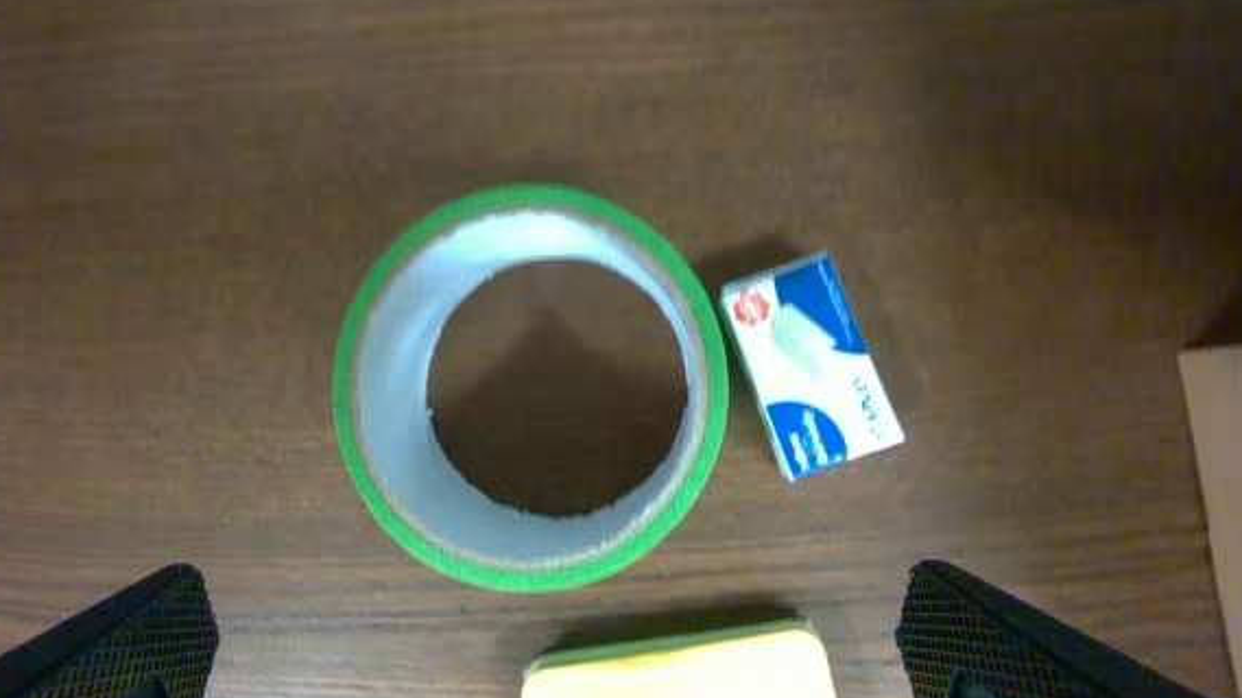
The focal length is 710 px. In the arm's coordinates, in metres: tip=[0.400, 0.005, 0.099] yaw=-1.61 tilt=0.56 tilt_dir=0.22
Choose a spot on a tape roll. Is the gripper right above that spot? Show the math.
Tape roll: pixel (509, 550)
Spot straight below the gripper: (607, 521)
Offset right in the picture ~ -0.023 m
Offset up in the picture ~ -0.007 m
Picture right, in the arm's axes = (cos(yaw), sin(yaw)) = (cos(-1.61), sin(-1.61)) = (-0.039, -0.999)
Picture up, in the arm's axes = (-sin(yaw), cos(yaw)) = (0.999, -0.039)
Move = offset right * picture right + offset up * picture up = -0.023 * (-0.039, -0.999) + (-0.007) * (0.999, -0.039) = (-0.006, 0.023) m
Goal = tip + move = (0.400, 0.005) + (-0.006, 0.023) = (0.394, 0.028) m
Length of the move = sqrt((-0.006)**2 + 0.023**2) = 0.024 m
Lined up (within 0.02 m)? 0.024 >= 0.02, so no
